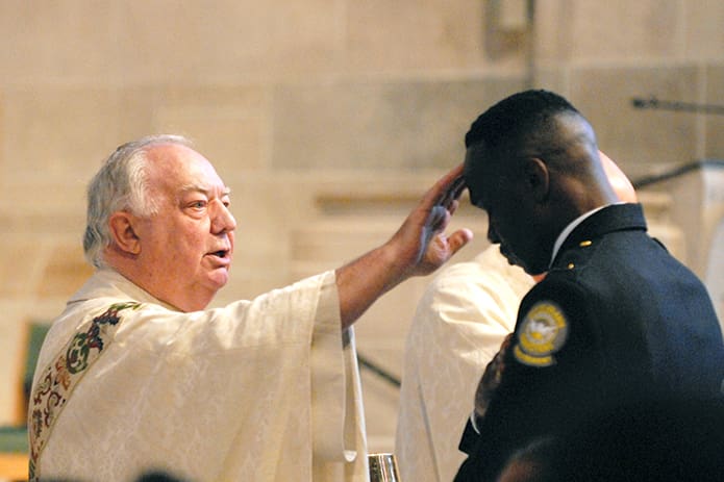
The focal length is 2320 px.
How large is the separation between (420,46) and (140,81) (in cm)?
184

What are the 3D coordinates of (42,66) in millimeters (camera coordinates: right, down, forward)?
(-2060, -1127, 14922)

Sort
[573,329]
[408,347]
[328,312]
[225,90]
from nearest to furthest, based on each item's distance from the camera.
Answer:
1. [573,329]
2. [328,312]
3. [408,347]
4. [225,90]

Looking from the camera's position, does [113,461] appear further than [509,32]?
No

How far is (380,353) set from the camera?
12.7m

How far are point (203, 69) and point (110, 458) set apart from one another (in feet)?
32.0

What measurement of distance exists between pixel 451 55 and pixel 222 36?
1503 millimetres

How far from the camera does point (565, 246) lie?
13.6 feet

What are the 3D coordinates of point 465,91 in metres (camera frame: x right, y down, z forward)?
(0.62, -0.90, 13.87)

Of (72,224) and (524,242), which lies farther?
(72,224)

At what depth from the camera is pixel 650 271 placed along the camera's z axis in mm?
4023

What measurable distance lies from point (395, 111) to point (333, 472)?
9120 mm

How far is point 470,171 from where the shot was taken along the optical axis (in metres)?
4.52

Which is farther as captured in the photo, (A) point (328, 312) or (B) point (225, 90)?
(B) point (225, 90)

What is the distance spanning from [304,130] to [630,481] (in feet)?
41.5

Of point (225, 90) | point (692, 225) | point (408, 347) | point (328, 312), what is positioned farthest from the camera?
point (225, 90)

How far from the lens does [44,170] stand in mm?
14789

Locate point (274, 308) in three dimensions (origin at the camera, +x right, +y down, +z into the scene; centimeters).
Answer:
(-18, 14, 485)

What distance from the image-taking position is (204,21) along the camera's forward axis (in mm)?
14508

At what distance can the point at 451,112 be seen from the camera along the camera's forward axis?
1385 cm

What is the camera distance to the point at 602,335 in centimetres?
372

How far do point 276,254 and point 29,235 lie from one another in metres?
1.74

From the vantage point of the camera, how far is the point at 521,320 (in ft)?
12.3
